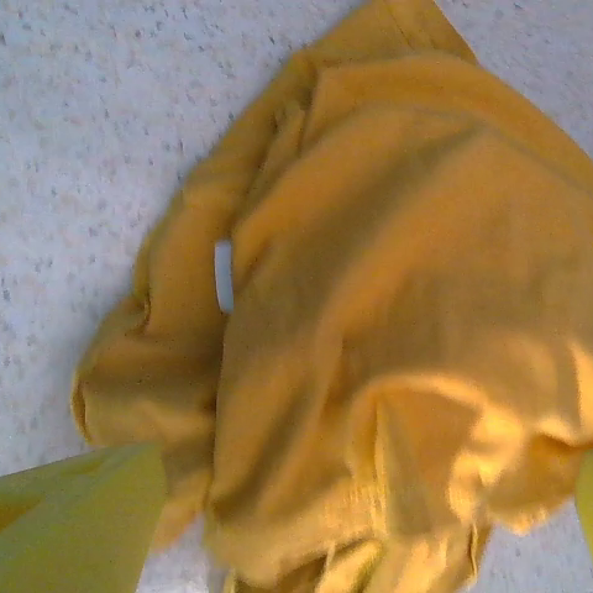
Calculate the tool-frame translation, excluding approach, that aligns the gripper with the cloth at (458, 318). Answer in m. Aligning the claw with the cloth at (458, 318) in the gripper's frame takes 0.036 m to the right and 0.024 m down.
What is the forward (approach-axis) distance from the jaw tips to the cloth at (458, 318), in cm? Something like 10.4 cm.
